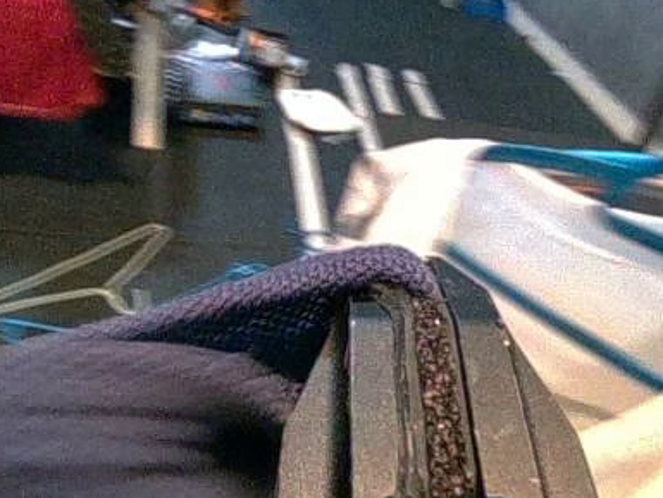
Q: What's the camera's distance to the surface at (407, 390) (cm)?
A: Around 7.7 cm.
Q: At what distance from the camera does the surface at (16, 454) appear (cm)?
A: Around 8.7 cm.
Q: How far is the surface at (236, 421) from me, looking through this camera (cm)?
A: Around 9.4 cm.
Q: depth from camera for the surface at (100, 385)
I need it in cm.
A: Around 9.5 cm.
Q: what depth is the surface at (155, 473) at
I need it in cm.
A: Around 9.0 cm.
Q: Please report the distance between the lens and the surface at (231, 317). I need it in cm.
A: Around 9.8 cm.
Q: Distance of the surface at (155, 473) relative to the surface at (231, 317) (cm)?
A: Around 2.2 cm.
